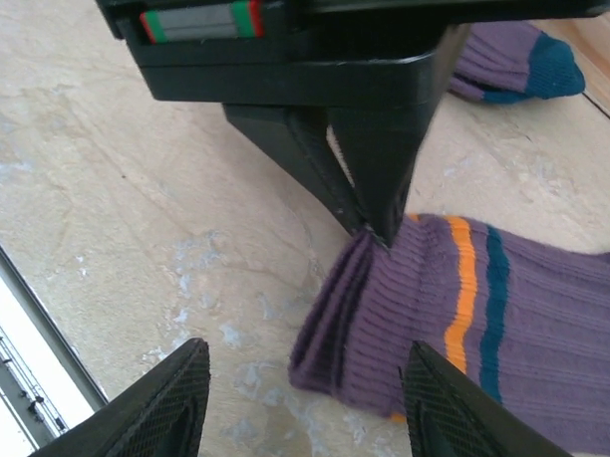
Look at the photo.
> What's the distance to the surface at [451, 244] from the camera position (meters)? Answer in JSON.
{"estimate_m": 0.163}
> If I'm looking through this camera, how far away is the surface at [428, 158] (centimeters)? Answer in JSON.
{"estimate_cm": 20.0}
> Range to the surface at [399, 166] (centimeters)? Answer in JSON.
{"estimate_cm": 9.1}
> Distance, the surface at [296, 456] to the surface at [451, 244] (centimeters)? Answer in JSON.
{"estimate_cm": 10.1}
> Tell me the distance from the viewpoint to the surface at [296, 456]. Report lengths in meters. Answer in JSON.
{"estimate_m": 0.136}
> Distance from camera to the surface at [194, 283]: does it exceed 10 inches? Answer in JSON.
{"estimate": false}
